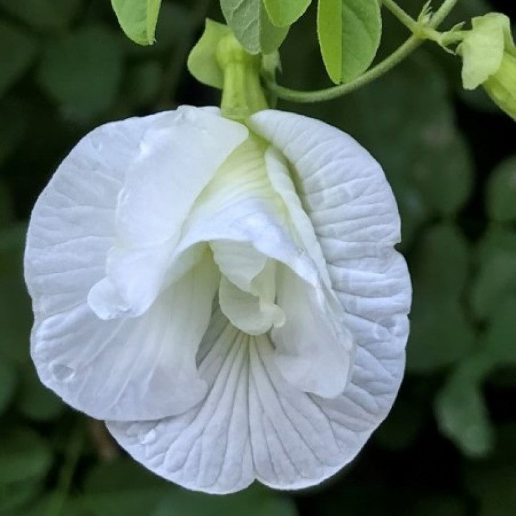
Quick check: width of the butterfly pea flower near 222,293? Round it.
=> Around 5 centimetres, I'd say.
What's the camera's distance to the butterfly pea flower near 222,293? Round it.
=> 21 centimetres.
